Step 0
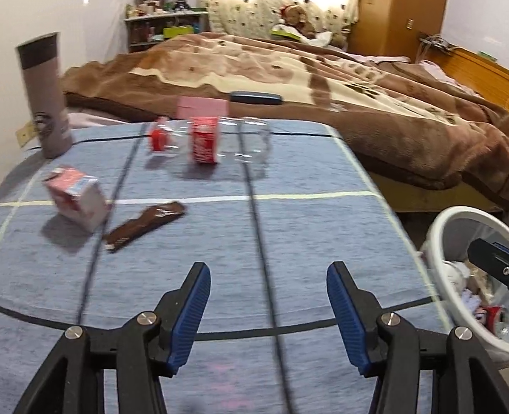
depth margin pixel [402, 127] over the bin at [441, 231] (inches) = 13
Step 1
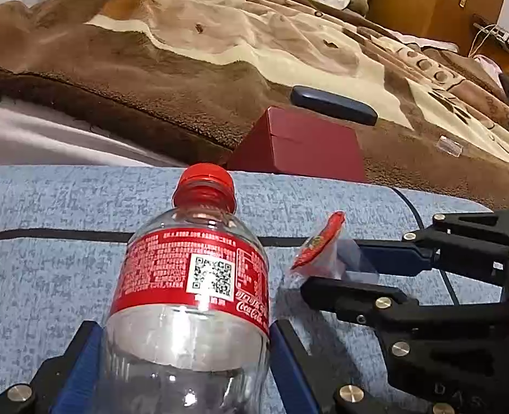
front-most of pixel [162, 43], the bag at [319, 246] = bag at [319, 246]
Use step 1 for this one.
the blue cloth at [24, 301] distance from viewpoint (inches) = 5
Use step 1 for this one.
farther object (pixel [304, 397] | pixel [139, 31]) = pixel [139, 31]
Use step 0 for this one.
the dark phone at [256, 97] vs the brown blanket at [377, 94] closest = dark phone
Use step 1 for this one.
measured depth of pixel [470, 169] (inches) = 18
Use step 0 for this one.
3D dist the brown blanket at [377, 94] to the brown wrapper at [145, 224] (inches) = 35
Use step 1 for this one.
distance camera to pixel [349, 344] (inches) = 6
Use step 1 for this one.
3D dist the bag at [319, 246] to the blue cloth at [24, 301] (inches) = 6
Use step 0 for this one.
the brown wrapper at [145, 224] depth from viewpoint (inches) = 10
